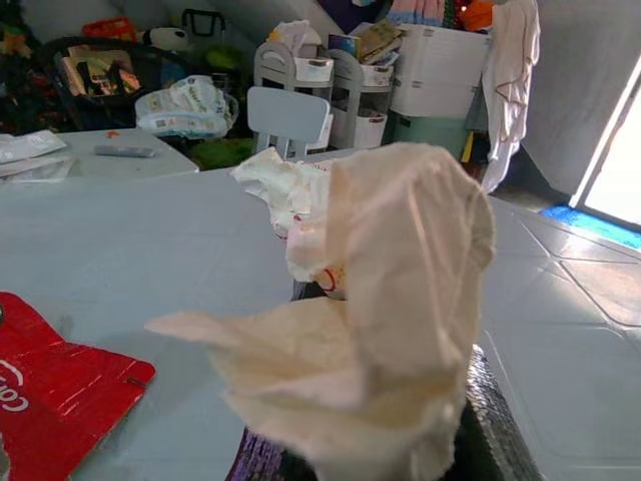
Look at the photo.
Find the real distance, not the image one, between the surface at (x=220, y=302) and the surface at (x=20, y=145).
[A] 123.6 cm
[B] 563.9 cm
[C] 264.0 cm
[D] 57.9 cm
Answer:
A
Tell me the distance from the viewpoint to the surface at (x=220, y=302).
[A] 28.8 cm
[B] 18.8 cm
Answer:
A
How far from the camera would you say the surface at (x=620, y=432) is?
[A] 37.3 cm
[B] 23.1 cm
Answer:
B
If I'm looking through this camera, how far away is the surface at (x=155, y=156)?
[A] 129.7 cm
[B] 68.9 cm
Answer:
A
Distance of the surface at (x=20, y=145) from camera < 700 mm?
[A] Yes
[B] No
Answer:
B
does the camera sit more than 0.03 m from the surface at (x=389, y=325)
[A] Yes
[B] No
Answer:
A
